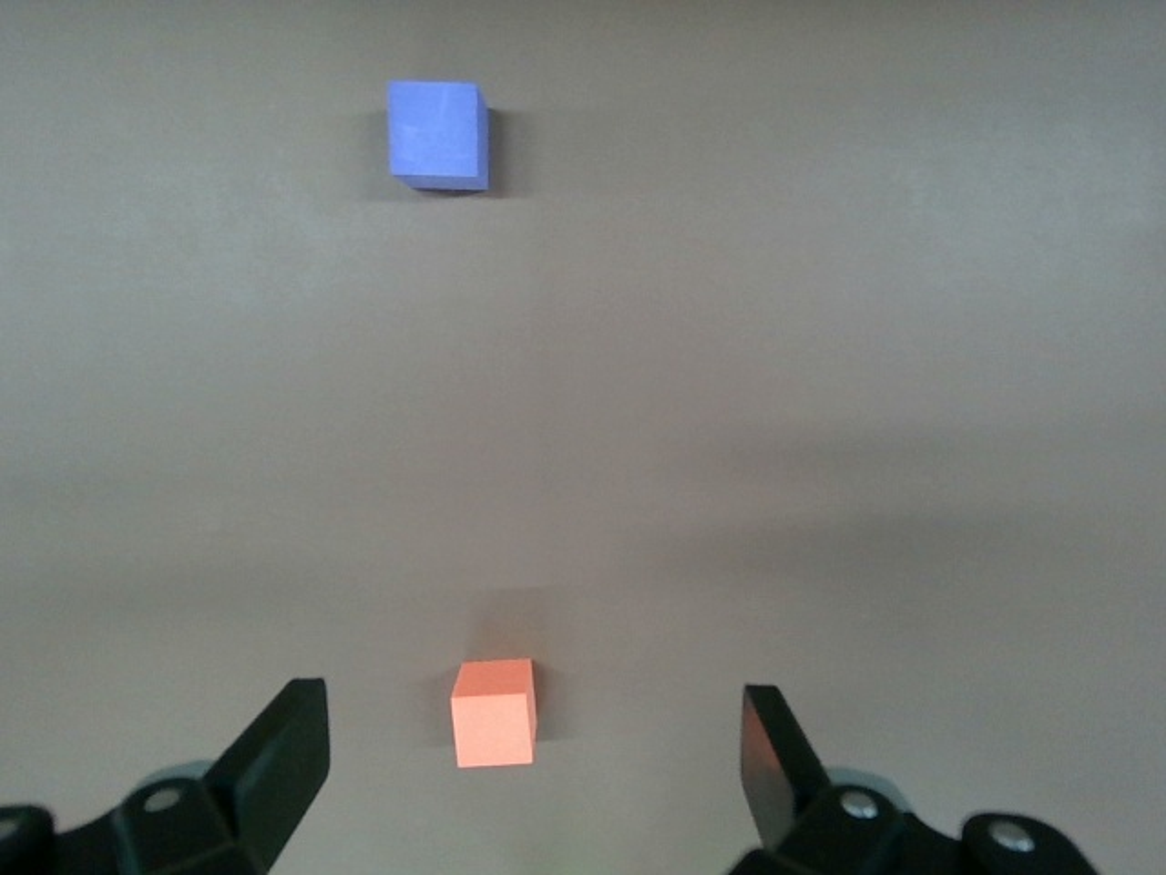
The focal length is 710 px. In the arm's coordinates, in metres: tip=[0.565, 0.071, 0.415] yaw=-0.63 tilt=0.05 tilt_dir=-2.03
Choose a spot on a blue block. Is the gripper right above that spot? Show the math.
Blue block: pixel (439, 119)
Where the gripper would land: (564, 427)
Gap right in the picture ≈ -0.080 m
Gap up in the picture ≈ 0.220 m
Picture right, in the arm's axes = (cos(yaw), sin(yaw)) = (cos(-0.63), sin(-0.63)) = (0.808, -0.589)
Picture up, in the arm's axes = (-sin(yaw), cos(yaw)) = (0.589, 0.808)
Move = gap right × picture right + gap up × picture up = -0.080 × (0.808, -0.589) + 0.220 × (0.589, 0.808) = (0.065, 0.225) m
Target = tip + move = (0.565, 0.071) + (0.065, 0.225) = (0.630, 0.296) m
Length of the move = √(0.065² + 0.225²) = 0.234 m
Lined up (within 0.02 m)? 0.234 ≥ 0.02, so no
